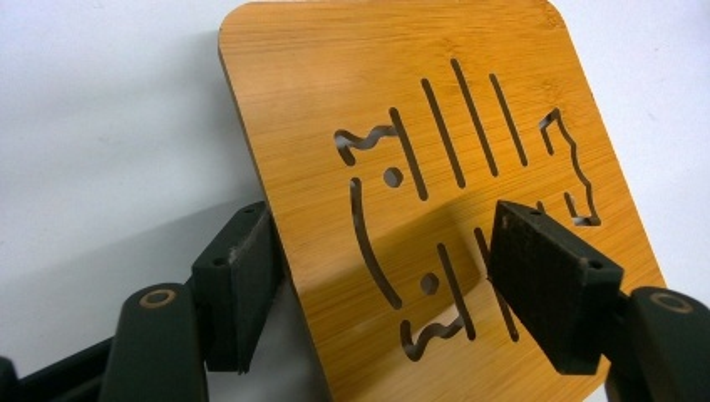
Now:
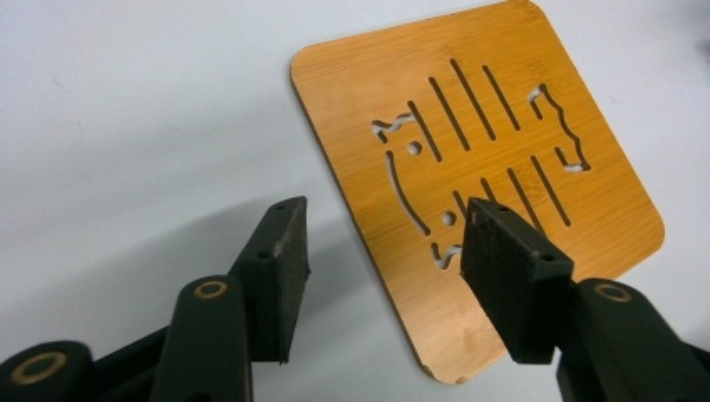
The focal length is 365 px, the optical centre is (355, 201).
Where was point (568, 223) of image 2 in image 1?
hidden
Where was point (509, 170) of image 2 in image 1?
hidden
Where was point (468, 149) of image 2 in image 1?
[462, 186]
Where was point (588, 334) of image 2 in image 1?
on the gripper
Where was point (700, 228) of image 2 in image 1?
out of view
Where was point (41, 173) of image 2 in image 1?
out of view
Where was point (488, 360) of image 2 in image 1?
out of view
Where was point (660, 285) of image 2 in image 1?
hidden
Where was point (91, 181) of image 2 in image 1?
out of view
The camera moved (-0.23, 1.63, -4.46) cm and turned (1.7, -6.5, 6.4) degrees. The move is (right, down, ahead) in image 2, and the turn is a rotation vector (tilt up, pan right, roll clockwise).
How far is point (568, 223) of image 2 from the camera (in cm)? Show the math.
Same point in image 1: hidden, so can't triangulate
Estimated depth ≈ 15.9 cm
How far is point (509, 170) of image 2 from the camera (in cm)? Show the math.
Same point in image 1: hidden, so can't triangulate
Estimated depth ≈ 15.8 cm
